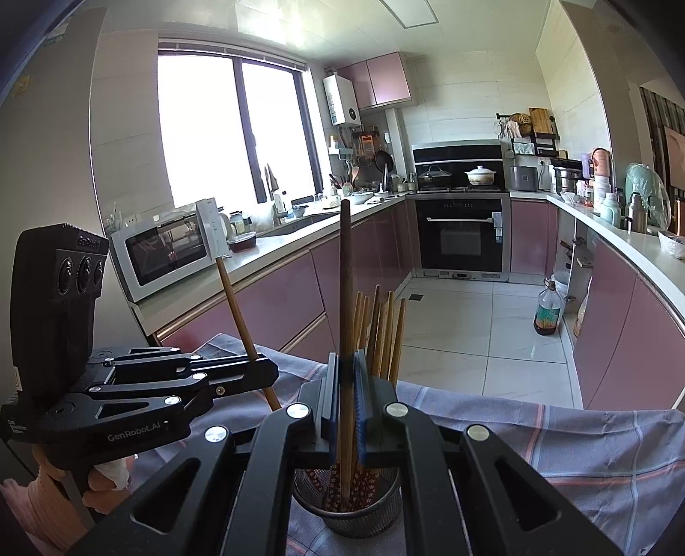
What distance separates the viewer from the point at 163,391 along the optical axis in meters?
0.087

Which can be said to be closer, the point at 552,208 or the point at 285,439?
the point at 285,439

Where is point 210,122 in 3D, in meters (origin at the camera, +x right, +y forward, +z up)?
(-0.833, 1.220, 1.082)

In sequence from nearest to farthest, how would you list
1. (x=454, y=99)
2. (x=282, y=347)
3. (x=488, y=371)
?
(x=282, y=347) < (x=488, y=371) < (x=454, y=99)

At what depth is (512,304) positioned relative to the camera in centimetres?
169.7

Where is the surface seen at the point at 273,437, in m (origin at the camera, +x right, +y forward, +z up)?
(-0.020, 0.064, -0.040)

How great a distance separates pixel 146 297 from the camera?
0.727 metres

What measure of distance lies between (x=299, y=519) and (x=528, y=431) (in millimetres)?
267

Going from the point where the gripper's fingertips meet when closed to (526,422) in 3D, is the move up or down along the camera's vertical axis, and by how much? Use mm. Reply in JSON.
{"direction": "down", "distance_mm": 111}

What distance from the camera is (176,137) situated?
3.420 feet

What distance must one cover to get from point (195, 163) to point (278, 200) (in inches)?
22.97

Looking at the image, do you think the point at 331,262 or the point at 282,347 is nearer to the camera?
the point at 282,347

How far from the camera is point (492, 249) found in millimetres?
1943

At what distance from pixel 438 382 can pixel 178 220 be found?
1.354 meters

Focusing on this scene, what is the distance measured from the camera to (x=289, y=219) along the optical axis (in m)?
1.632

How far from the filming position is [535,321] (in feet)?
4.445

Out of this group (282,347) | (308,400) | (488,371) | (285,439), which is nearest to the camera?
(285,439)

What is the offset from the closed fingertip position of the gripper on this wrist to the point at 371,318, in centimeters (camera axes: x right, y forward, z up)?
(1.9, 6.1, 2.0)

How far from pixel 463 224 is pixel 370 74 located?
175.5 cm

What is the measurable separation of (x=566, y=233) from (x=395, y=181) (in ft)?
5.387

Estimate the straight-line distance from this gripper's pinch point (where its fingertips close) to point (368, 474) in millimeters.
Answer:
116

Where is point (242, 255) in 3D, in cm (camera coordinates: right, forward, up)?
(-39.5, 95.8, 15.8)

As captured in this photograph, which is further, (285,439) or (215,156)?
(215,156)

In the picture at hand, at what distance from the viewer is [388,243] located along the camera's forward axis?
1885 mm

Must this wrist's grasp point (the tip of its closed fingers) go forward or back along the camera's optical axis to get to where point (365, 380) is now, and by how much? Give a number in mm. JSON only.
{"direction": "back", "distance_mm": 34}

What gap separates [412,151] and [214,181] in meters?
1.910

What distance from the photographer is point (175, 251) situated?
2.481ft
